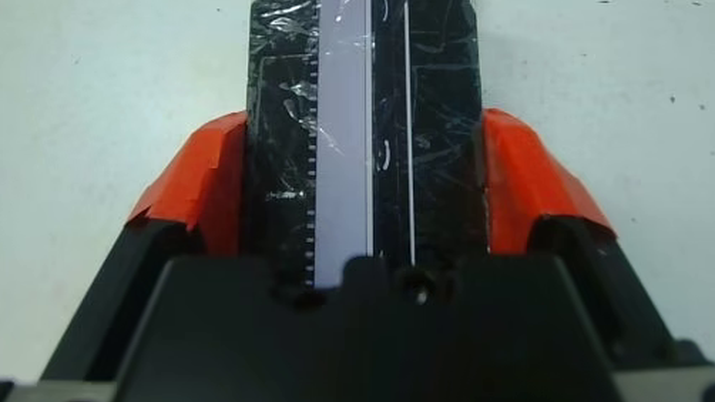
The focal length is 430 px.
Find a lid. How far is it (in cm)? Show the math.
Pixel: (362, 76)
Edge pixels: (248, 105), (480, 105)
Size in the image = 480 - 248 = 232 px
Actual size ~ 6.0 cm
Depth = focal length * actual size / size in the image = 430 * 6.0 / 232 = 11.1 cm
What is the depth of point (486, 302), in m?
0.054
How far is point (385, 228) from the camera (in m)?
0.101
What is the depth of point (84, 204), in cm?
12.8
